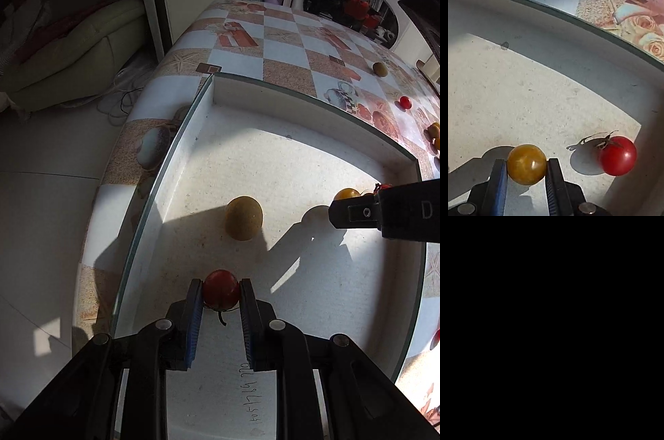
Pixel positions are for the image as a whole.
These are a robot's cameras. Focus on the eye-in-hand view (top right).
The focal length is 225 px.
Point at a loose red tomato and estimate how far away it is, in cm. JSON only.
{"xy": [617, 155], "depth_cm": 11.0}
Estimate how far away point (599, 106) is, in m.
0.131
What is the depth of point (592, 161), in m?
0.133
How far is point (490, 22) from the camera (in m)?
0.149
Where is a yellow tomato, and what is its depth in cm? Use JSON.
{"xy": [527, 164], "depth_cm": 11.2}
